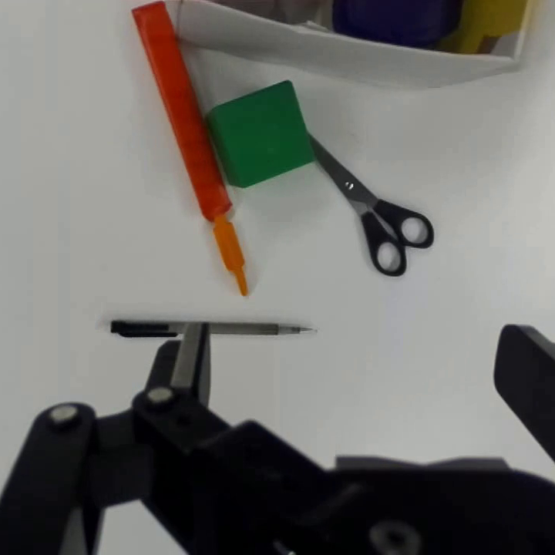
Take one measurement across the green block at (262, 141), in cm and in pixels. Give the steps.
Physical size ≈ 5.0 cm
Opposite edges: (246, 96), (275, 176)
Size in the image = √((275 - 246)² + (176 - 96)²) = 85 px
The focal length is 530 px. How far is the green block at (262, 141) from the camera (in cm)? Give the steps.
Depth = focal length × physical size / size in the image = 530 × 5.0 / 85 = 31.2 cm
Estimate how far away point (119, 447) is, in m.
0.108
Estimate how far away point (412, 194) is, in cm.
38.8
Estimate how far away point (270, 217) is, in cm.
37.6
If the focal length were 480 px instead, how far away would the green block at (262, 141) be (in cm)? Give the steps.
Depth = focal length × physical size / size in the image = 480 × 5.0 / 85 = 28.2 cm
